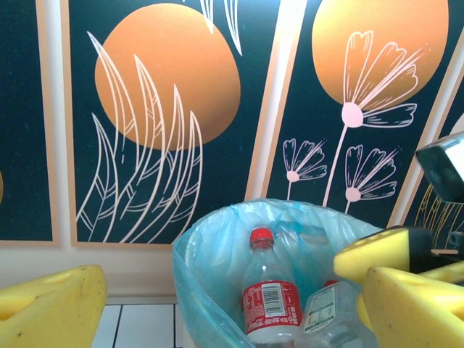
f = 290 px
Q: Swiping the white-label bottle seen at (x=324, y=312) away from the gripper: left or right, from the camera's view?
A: right
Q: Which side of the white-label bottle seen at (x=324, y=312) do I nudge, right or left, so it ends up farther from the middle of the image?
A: left
